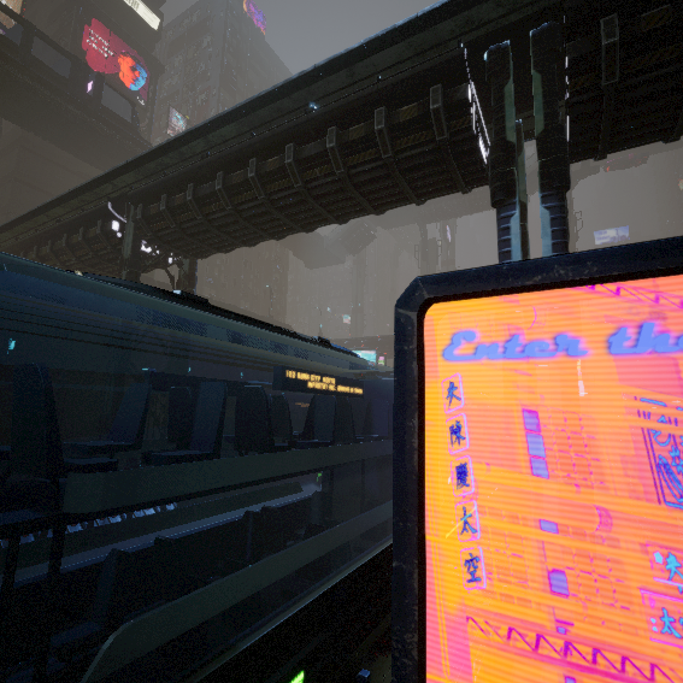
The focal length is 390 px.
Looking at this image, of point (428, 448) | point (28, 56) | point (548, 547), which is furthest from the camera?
point (28, 56)

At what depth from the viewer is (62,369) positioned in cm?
2382

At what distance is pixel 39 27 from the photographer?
38.7m

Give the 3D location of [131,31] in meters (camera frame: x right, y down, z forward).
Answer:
(-22.88, -33.70, 42.41)

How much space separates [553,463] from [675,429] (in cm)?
3390

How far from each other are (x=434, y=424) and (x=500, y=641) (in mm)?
6377

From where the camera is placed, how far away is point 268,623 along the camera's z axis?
10.9 ft

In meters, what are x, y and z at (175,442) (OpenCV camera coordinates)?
(-2.15, 1.31, 4.94)

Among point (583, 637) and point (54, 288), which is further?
point (583, 637)

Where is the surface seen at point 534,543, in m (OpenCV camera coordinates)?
(3.31, 3.48, 6.60)

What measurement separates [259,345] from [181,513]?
8.61 feet

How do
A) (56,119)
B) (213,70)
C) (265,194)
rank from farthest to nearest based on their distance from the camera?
1. (213,70)
2. (56,119)
3. (265,194)

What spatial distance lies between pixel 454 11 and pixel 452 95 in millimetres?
1445

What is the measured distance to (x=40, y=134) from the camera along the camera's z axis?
27941 millimetres

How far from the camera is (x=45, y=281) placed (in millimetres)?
2921

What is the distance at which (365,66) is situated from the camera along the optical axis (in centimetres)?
922

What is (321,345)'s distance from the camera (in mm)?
6298

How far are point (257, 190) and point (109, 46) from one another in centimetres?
4031

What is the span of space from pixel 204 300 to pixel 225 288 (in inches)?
1942

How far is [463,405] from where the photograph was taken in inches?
435

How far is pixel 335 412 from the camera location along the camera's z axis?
18.0ft

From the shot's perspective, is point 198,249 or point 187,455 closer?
point 187,455
